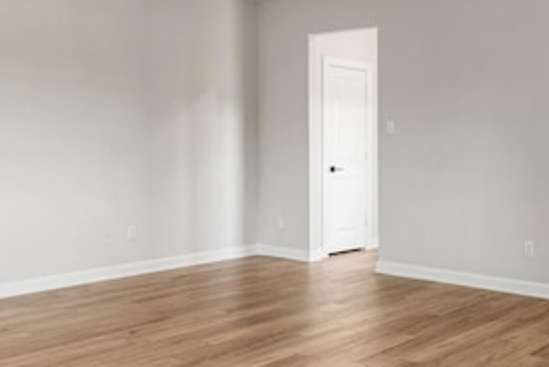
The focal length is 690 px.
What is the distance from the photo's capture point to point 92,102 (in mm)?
6383

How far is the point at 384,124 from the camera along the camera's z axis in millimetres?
6306

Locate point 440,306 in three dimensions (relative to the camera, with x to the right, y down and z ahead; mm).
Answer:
(1229, 911, 4999)

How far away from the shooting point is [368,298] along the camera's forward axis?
17.6ft

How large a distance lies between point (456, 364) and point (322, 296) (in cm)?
192

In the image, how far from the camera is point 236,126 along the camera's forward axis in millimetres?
7478

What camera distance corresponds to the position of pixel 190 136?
7089mm

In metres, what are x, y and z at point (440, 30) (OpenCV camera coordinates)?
(1.43, -1.32, 5.82)

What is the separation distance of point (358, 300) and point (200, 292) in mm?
1325

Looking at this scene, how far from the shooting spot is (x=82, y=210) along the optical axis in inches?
250

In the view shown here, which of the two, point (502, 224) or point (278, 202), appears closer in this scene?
point (502, 224)

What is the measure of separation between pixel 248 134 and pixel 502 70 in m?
3.07

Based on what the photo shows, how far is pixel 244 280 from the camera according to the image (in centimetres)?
625

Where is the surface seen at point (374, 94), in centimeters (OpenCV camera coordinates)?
(117, -103, 800)

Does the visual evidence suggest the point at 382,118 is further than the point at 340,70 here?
No

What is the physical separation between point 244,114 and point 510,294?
11.5 ft

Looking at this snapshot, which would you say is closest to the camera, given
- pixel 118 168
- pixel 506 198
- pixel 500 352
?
pixel 500 352

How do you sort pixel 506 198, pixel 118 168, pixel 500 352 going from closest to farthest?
pixel 500 352, pixel 506 198, pixel 118 168

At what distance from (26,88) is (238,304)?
2459 millimetres

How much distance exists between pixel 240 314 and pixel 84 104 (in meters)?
2.49

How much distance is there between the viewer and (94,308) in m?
5.37

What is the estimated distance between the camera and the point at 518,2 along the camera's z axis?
17.2 ft

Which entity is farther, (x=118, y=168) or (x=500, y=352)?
(x=118, y=168)
